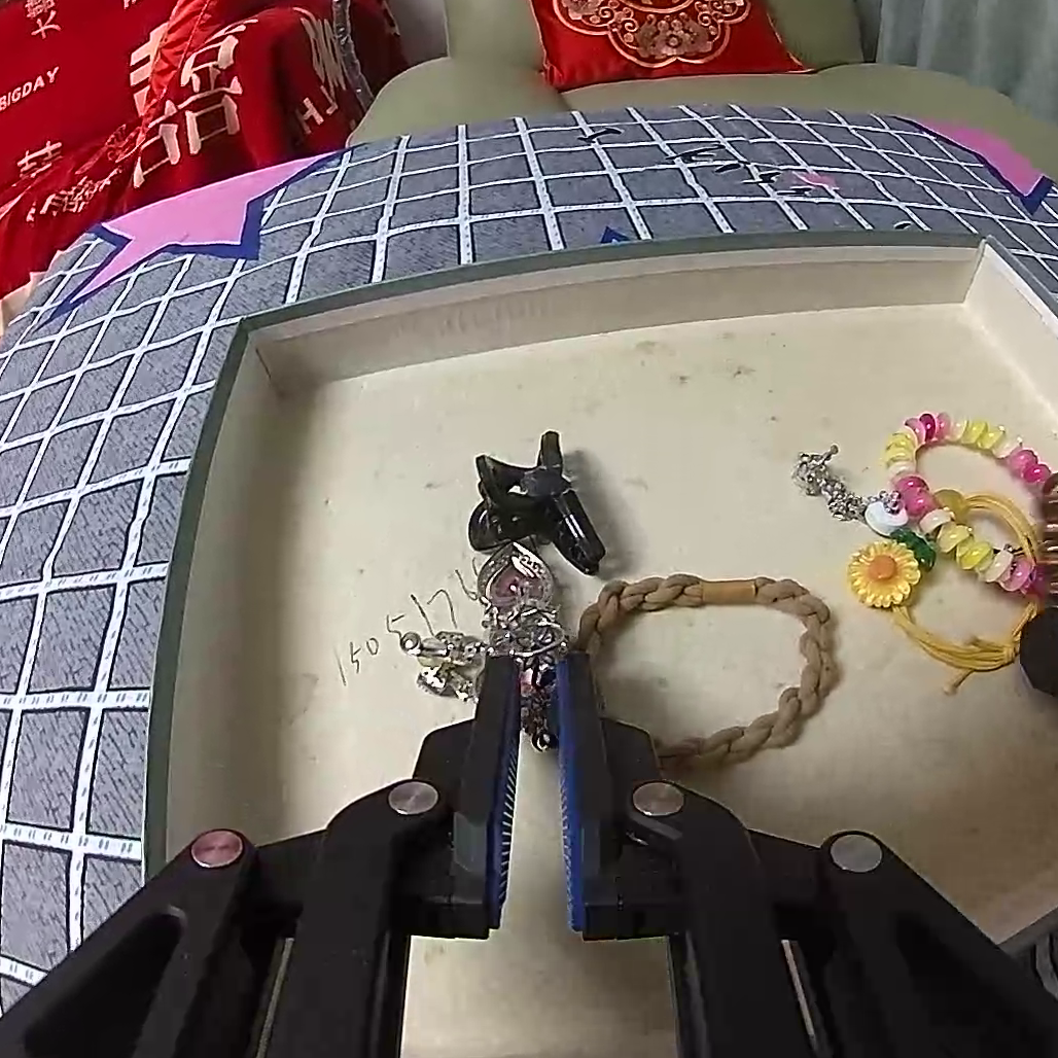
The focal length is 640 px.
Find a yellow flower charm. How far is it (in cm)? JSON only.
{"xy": [885, 571], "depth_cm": 14.0}
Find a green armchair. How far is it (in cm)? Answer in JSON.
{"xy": [468, 83], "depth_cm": 60.6}
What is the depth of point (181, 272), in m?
0.288
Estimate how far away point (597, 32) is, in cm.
72.0
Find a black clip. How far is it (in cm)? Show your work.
Location: (525, 501)
Edge pixels: (468, 538), (579, 500)
Apparent span = √((579 − 468)² + (538 − 500)²) = 117 px
Physical span ≈ 3.0 cm
Distance = focal length × physical span ÷ apparent span = 640 × 3.0 ÷ 117 = 16.4 cm
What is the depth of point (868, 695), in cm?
13.1
